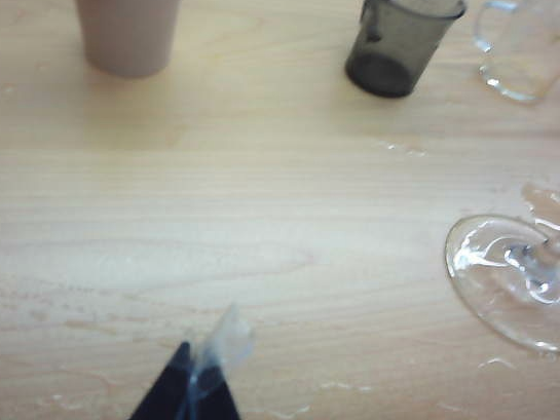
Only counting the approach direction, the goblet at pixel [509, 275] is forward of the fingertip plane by 4.6 inches.
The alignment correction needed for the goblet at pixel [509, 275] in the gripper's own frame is 5.6 inches right and 3.1 inches down.
